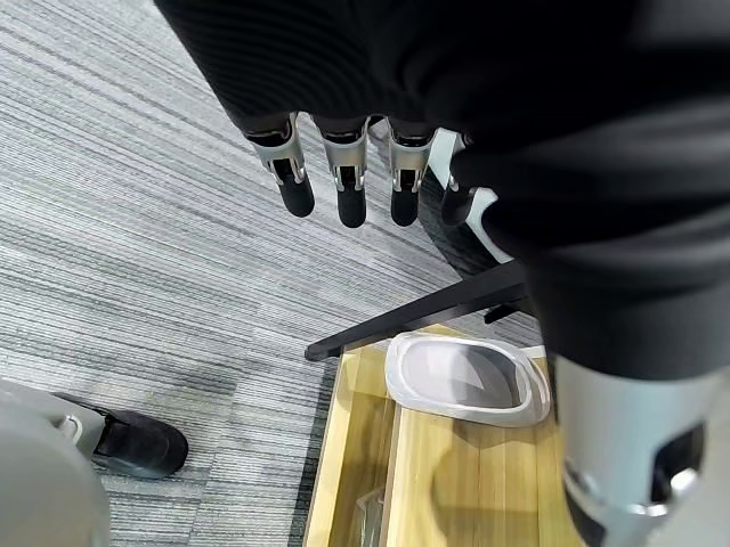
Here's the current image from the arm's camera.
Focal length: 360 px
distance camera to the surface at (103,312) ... 0.540 m.
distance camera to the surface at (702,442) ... 0.061 m.
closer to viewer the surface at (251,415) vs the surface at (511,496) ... The surface at (511,496).
